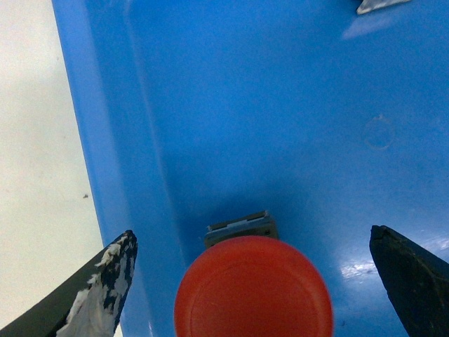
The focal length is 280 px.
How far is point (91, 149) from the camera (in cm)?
11.9
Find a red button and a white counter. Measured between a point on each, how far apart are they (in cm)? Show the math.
Red button: at (254, 288), depth ≈ 7.1 cm
White counter: at (34, 140), depth ≈ 15.3 cm
Gap across the image ≈ 12.3 cm
Depth gap = 15.3 - 7.1 = 8.2 cm
Total distance = sqrt(gap across the image^2 + depth gap^2) = sqrt(12.3^2 + 8.2^2) = 14.8 cm
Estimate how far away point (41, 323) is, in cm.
6.1
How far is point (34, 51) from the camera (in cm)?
15.8
